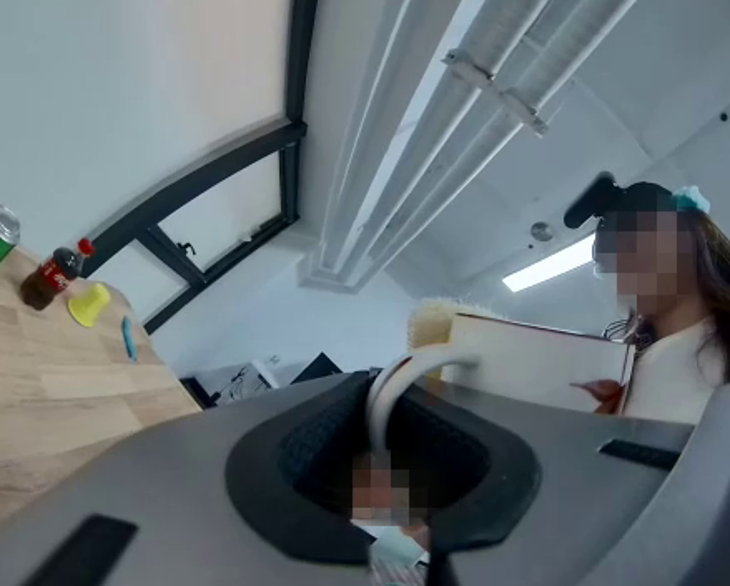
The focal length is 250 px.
1. Need depth of the spot at <479, 250> from the camera. Answer in m.
Judging by eye, the spot at <479, 250> is 3.17 metres from the camera.
2. what's the real distance the spot at <547, 273> to the spot at <288, 430>
Answer in m.
The 3D distance between the spot at <547, 273> and the spot at <288, 430> comes to 3.00 metres.
3. In this image, which is closer: the spot at <241, 230> or the spot at <288, 430>?
Between the spot at <241, 230> and the spot at <288, 430>, the one closer to the camera is the spot at <288, 430>.
4. Is the spot at <547, 273> in excess of 1 metre from the lens?
Yes
5. Is the spot at <157, 212> nearer to the camera than the spot at <361, 315>, or the other way round?
Of the spot at <361, 315> and the spot at <157, 212>, the one in front from the camera's view is the spot at <157, 212>.
6. In this picture, how far from the camera is the spot at <155, 250>? Answer in m.
From the lens, the spot at <155, 250> is about 0.95 metres away.
